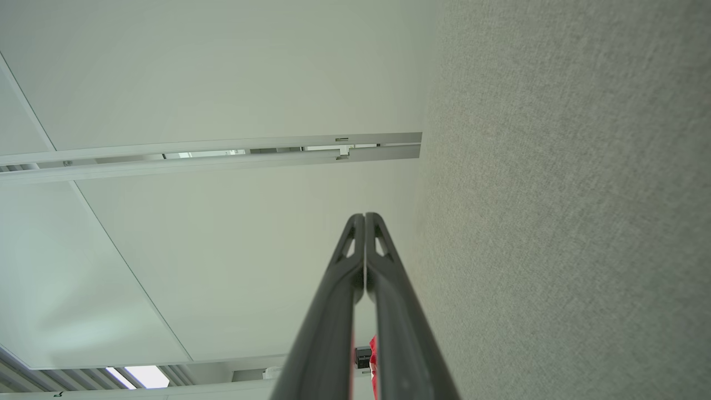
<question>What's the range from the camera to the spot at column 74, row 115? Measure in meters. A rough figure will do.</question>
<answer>~0.67 m</answer>
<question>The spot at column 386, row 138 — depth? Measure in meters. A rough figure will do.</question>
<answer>~0.76 m</answer>
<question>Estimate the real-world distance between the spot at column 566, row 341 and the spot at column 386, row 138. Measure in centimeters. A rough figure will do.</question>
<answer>~65 cm</answer>
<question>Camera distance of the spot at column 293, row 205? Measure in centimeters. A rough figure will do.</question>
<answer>~86 cm</answer>
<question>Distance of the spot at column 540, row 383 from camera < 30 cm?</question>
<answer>yes</answer>
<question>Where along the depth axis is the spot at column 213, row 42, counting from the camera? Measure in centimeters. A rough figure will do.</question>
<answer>~61 cm</answer>
